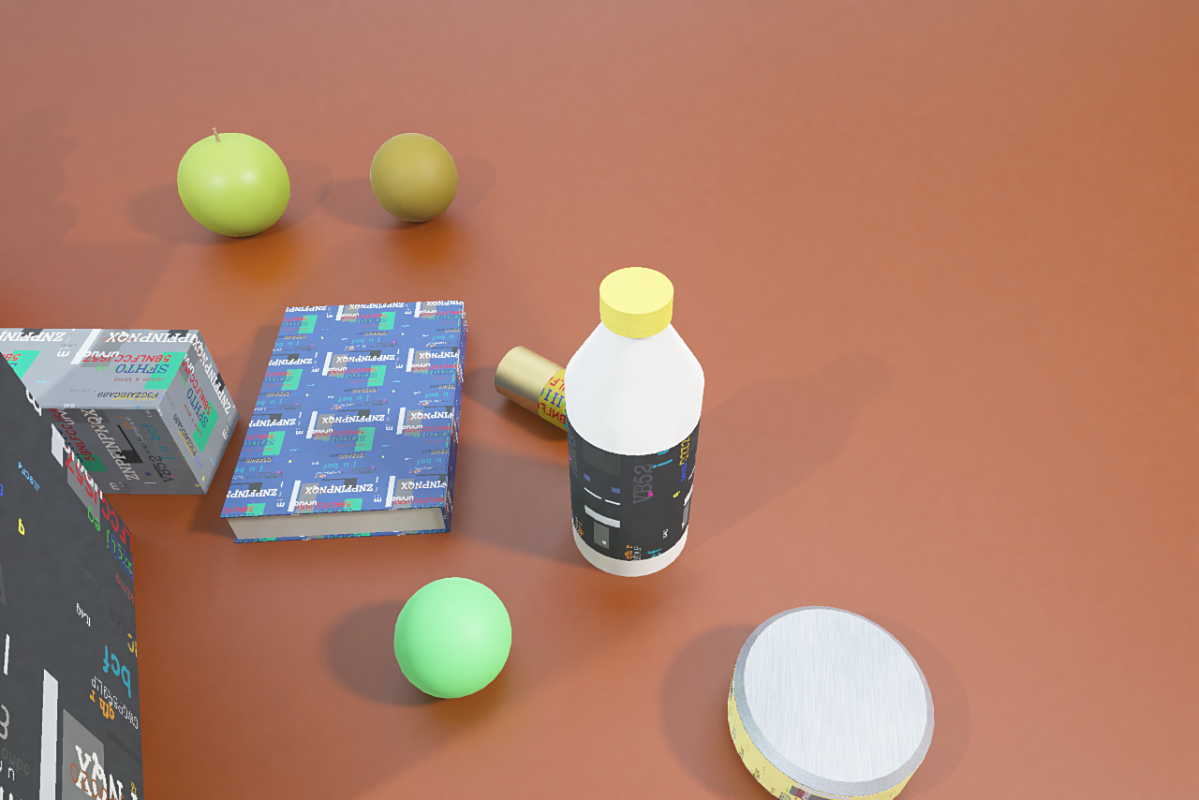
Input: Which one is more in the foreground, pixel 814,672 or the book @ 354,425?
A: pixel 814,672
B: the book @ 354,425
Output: A
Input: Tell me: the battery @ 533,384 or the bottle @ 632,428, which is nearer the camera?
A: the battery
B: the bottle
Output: B
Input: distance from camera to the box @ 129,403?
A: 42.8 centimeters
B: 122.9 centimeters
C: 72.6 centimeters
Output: A
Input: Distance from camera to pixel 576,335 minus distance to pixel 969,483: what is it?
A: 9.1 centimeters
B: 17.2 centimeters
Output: A
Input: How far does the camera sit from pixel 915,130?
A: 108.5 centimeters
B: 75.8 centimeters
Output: B
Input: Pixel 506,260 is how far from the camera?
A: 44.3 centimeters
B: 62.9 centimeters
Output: B
